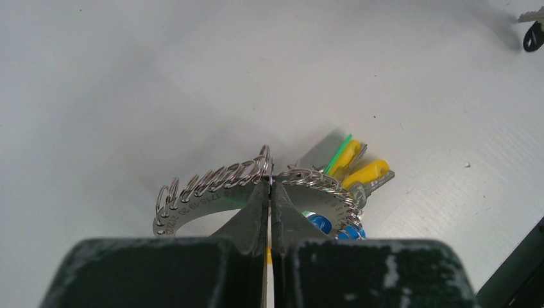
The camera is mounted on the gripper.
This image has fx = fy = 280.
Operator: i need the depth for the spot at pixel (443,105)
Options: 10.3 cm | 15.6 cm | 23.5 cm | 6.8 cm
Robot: 23.5 cm
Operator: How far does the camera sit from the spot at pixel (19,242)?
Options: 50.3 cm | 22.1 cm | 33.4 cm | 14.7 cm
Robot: 22.1 cm
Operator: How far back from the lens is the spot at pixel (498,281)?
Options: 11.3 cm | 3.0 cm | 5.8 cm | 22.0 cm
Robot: 22.0 cm
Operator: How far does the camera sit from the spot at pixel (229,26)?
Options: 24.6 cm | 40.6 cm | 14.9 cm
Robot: 24.6 cm
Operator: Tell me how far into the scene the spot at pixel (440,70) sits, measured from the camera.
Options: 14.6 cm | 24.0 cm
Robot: 24.0 cm
